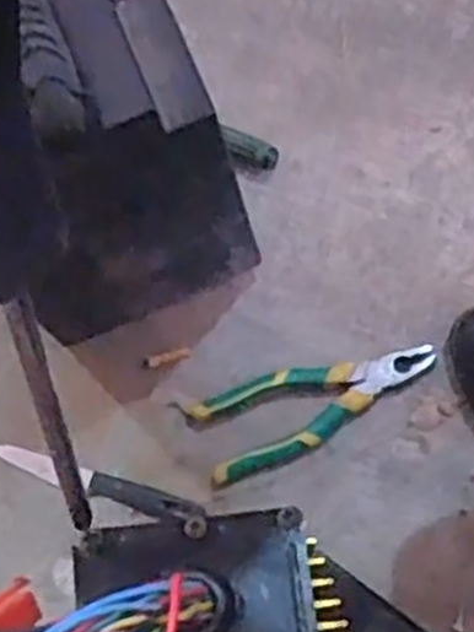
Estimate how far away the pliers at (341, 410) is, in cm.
76.9
